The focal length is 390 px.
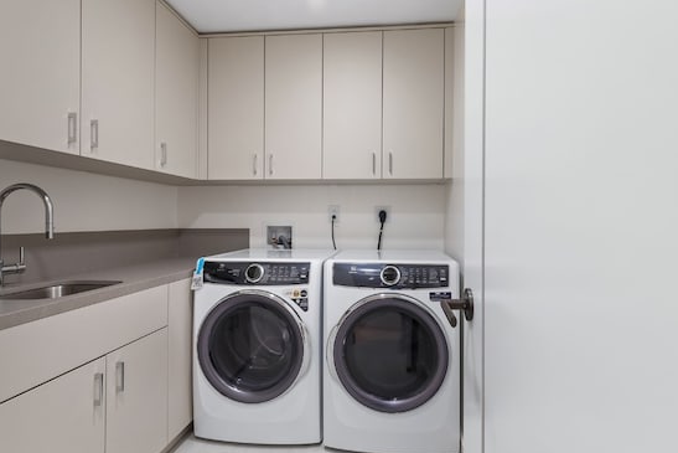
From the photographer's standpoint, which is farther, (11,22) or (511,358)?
(11,22)

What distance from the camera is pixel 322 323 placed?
6.69 feet

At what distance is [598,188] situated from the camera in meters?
0.30

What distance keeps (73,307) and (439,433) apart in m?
1.65

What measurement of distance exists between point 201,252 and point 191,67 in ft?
4.04

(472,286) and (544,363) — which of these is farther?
(472,286)

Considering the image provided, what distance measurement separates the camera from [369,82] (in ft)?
7.94

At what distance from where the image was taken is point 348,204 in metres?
2.74

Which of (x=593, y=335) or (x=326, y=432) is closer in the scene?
(x=593, y=335)

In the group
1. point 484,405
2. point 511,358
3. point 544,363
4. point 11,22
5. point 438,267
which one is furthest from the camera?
point 438,267

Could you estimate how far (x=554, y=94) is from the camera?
39 centimetres

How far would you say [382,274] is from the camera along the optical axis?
195cm

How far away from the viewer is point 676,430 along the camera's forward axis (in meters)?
0.23

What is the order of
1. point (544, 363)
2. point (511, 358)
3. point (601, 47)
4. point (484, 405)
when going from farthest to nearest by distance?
point (484, 405)
point (511, 358)
point (544, 363)
point (601, 47)

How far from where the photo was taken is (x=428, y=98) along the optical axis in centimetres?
238

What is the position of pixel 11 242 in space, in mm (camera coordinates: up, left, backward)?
(-65, 1325, -1667)

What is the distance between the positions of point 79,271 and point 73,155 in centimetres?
71

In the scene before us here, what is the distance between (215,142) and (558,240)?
247cm

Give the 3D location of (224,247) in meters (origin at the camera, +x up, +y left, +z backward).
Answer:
(-0.15, 0.81, -2.85)

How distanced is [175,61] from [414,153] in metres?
1.48

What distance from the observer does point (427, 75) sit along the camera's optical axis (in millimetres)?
2370

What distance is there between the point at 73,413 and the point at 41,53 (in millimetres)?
1226

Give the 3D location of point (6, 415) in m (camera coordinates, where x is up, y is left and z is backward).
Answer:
(-0.51, 0.90, -1.12)
